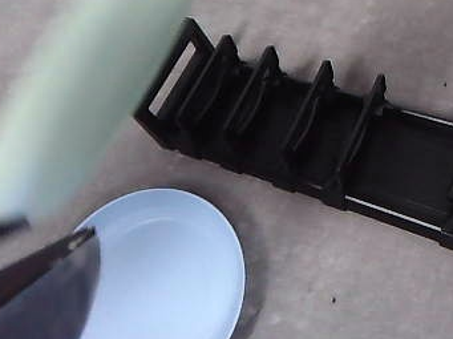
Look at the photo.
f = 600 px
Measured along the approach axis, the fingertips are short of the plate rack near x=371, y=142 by 41.9 centimetres.
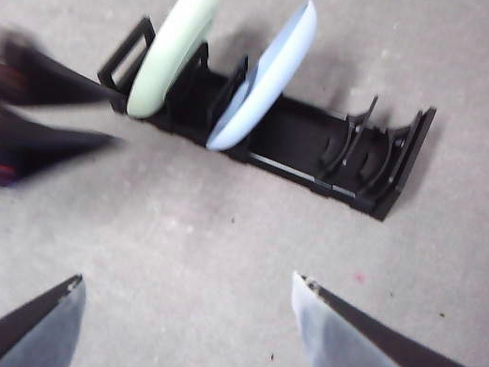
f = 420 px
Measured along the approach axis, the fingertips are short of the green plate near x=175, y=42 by 36.0 centimetres.
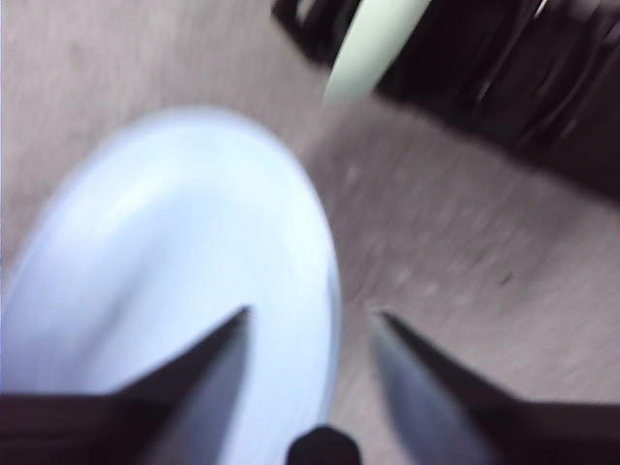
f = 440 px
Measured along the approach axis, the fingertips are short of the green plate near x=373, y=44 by 13.2 centimetres.
